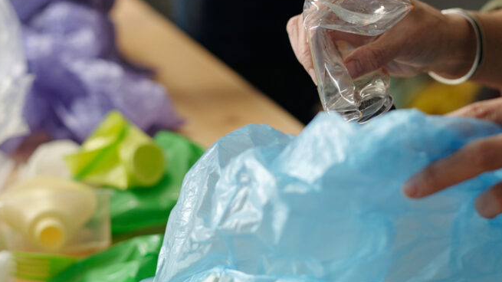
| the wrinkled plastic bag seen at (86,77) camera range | 1.5 m |
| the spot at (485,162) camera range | 1.0 m |
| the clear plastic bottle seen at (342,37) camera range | 1.1 m |
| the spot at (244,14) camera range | 1.9 m |
